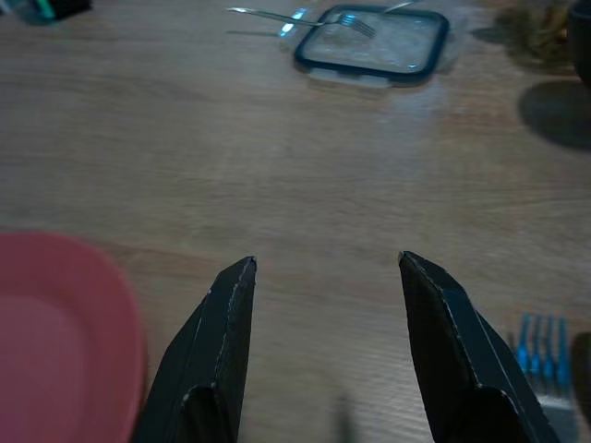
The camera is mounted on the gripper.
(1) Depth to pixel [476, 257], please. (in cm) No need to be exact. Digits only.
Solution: 23
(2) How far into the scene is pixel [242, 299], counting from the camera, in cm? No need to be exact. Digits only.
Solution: 9
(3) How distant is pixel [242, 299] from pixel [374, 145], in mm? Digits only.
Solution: 240
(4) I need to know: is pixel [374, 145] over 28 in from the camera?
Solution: nope
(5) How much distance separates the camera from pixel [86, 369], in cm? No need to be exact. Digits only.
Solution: 20
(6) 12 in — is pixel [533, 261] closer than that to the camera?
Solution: yep
